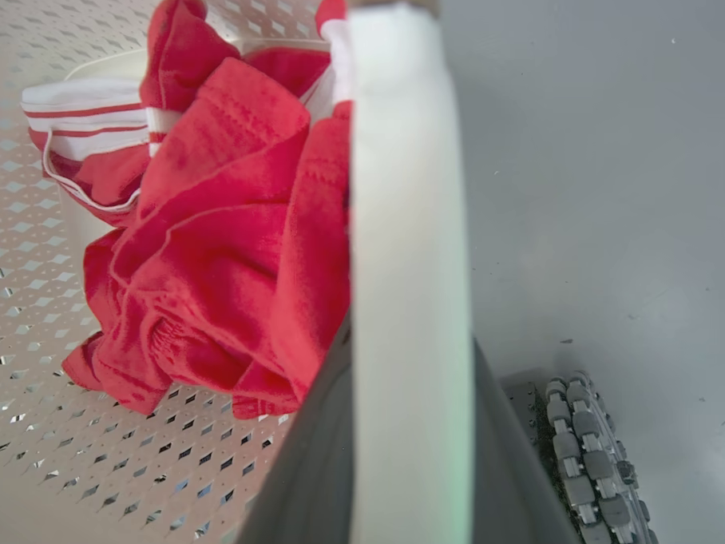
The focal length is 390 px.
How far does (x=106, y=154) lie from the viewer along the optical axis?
0.27 metres

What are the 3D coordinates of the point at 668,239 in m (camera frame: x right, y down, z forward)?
(0.203, -0.022, 0.242)

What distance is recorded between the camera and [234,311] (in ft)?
0.52

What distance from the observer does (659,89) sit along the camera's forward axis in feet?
0.73

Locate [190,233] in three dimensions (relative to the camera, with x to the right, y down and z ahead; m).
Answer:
(-0.067, -0.015, 0.160)

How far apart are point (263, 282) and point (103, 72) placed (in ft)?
0.73

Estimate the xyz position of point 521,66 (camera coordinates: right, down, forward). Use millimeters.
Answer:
(104, -135, 246)

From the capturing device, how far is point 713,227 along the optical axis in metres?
0.23

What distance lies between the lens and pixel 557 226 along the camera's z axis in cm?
26.5

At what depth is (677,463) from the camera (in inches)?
10.98

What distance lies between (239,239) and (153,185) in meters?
0.05

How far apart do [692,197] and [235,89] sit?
27.3 cm

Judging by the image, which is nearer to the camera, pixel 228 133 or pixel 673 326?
pixel 228 133

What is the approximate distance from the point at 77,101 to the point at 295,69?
15.5cm

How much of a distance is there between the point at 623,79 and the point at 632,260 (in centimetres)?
11.8

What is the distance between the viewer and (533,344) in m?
0.29

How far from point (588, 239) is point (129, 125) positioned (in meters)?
0.32

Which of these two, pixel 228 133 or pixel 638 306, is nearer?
pixel 228 133

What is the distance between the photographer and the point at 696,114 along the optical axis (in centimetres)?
21.9

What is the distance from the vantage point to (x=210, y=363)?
0.592 feet
